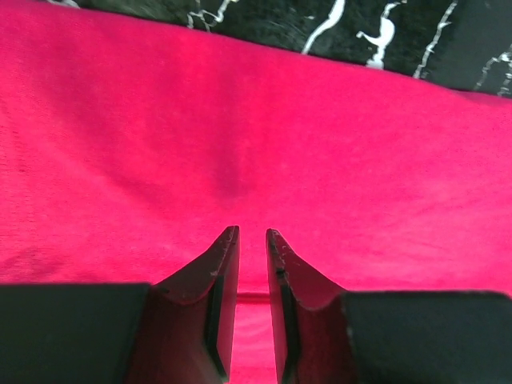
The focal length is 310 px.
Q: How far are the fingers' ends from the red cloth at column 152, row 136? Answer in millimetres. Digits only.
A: 65
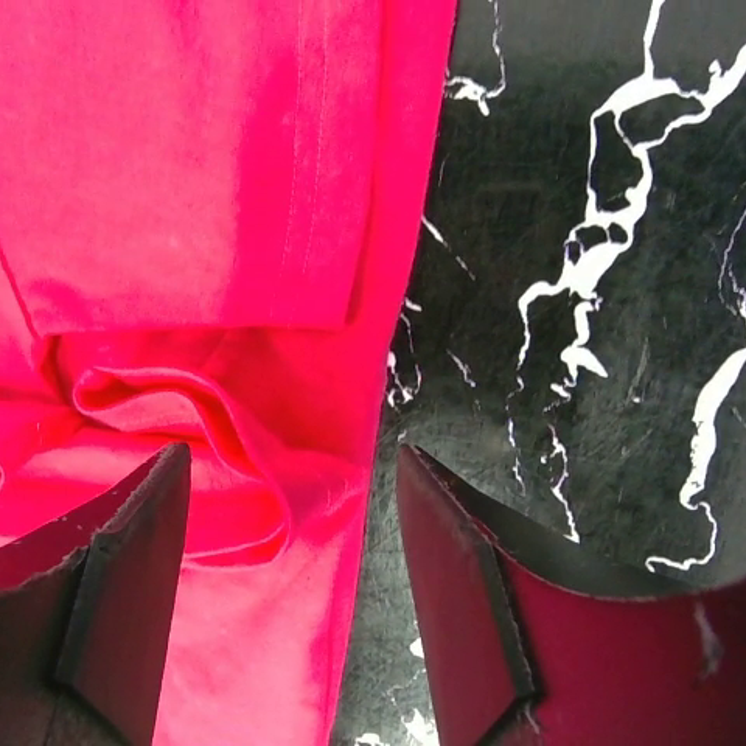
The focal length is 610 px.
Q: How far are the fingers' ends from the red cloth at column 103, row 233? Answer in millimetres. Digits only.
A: 102
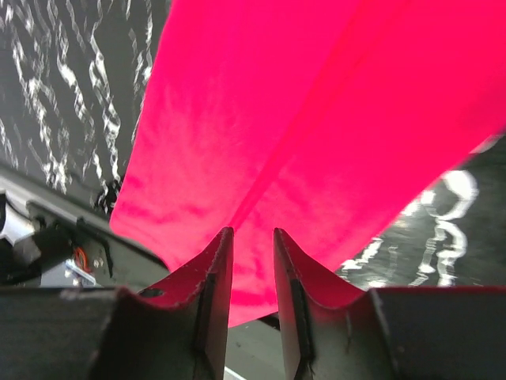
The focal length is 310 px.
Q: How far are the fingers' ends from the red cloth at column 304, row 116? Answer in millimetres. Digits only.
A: 109
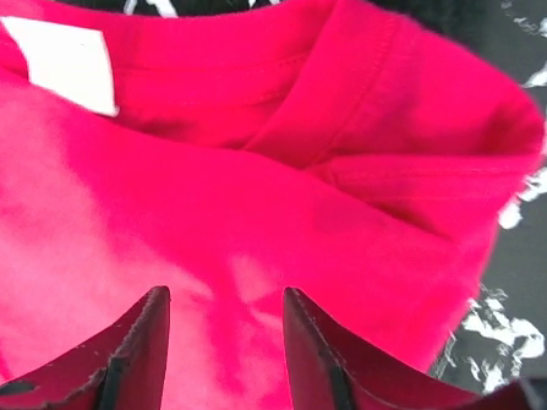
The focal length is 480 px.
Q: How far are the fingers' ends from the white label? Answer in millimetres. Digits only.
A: 88
